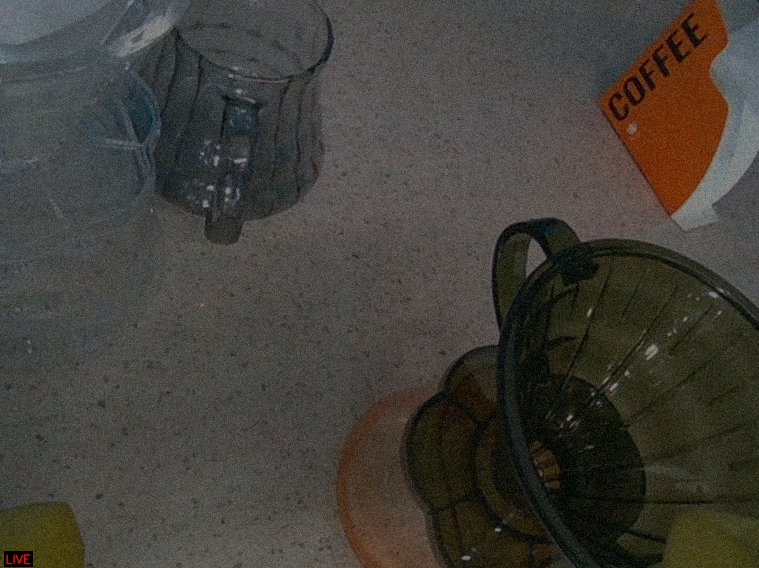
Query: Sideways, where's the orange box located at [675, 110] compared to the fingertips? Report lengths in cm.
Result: Right: 22.0 centimeters.
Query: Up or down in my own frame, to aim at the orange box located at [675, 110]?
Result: Up.
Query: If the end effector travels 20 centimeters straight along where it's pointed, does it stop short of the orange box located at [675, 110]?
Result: Yes.
